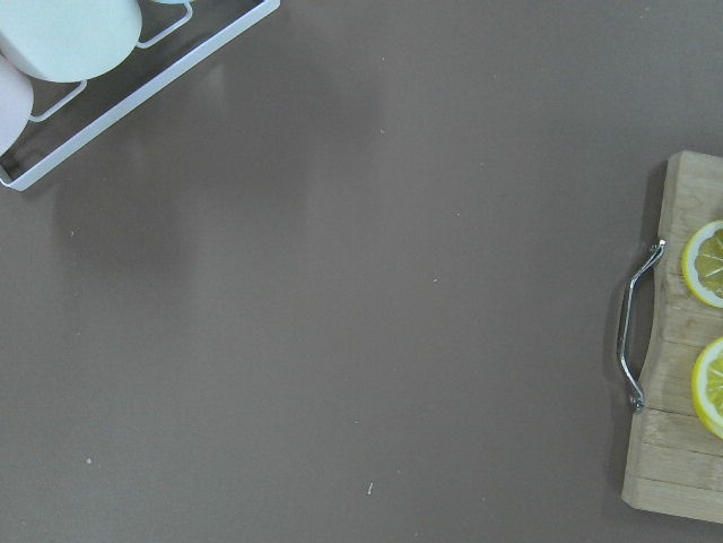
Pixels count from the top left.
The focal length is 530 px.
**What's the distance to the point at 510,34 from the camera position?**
about 36.9 centimeters

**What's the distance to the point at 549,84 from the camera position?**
about 36.7 centimeters

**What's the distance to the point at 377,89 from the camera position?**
about 36.5 centimeters

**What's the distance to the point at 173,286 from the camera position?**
about 35.3 centimeters

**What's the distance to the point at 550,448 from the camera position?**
about 34.9 centimeters

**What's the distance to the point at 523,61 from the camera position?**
about 36.7 centimeters

